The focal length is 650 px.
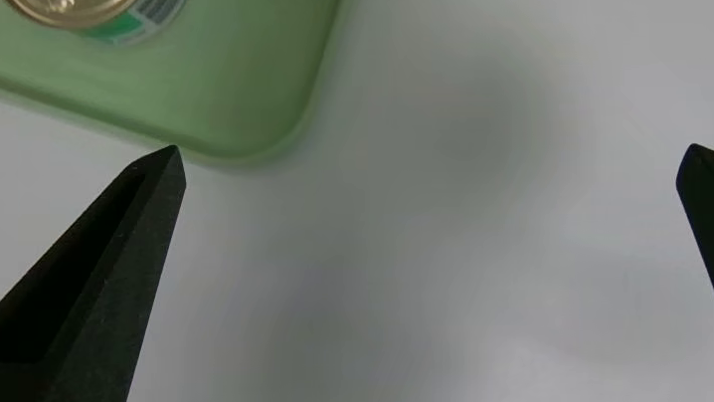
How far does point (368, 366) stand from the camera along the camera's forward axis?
0.248 metres

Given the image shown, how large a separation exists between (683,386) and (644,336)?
2.3 centimetres

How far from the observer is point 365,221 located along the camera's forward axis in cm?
24.9

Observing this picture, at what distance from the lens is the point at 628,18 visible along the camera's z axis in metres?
0.238

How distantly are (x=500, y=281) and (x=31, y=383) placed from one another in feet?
0.638

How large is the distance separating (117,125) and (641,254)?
0.684 feet

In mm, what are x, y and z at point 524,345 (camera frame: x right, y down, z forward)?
(63, 54, 241)

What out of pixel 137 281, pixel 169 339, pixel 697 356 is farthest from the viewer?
pixel 169 339

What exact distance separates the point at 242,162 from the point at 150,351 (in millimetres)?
84

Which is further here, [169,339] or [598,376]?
[169,339]

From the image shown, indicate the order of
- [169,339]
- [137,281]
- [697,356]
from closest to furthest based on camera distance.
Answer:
[137,281] < [697,356] < [169,339]

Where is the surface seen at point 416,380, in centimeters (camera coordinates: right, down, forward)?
(2.3, 6.8, 24.6)

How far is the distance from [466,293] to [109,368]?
0.572 ft

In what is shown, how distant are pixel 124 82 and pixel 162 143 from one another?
3.0 cm

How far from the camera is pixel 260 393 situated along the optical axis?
0.830 feet

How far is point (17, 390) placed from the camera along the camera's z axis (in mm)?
69

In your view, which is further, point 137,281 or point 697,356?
point 697,356

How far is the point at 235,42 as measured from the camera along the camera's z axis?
254 mm

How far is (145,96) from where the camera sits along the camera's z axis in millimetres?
258

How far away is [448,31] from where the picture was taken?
0.246 m

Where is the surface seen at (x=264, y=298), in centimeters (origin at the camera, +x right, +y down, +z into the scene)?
(-3.6, 3.8, 25.3)

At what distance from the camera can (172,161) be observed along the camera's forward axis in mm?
112
